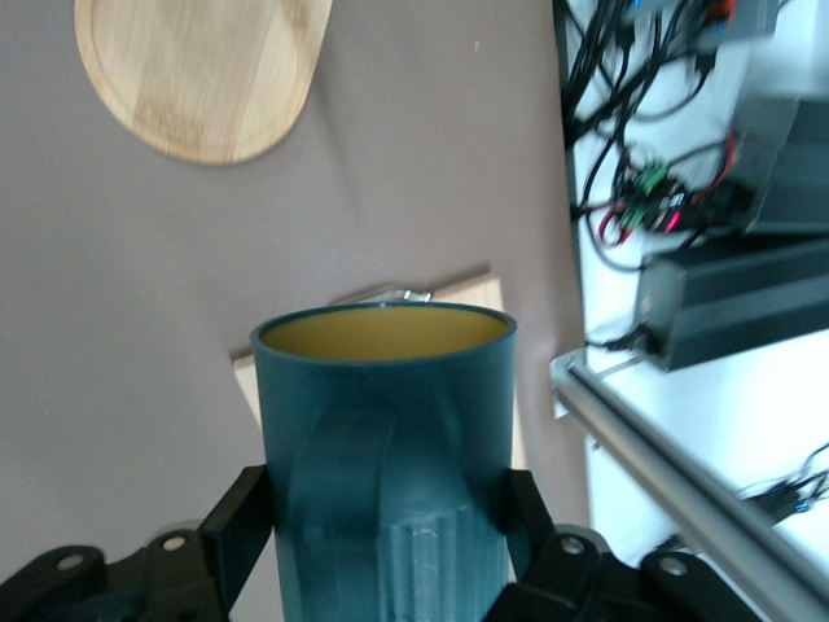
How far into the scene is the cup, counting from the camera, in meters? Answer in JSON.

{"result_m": 0.111}

